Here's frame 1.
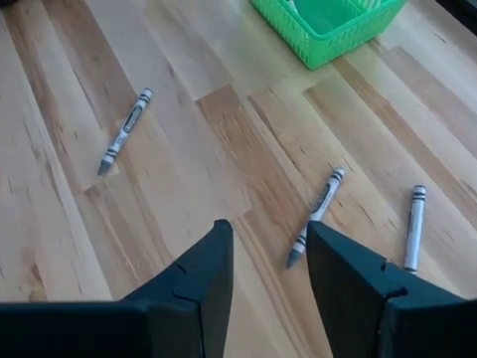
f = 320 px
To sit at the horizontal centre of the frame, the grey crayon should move right.
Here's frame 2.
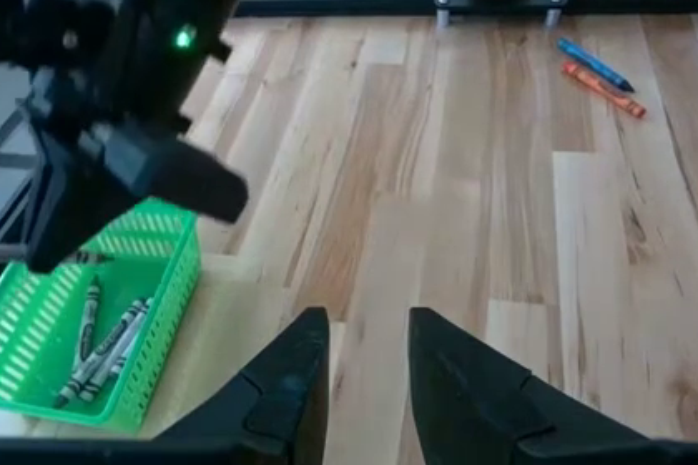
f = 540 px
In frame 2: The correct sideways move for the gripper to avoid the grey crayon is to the right.
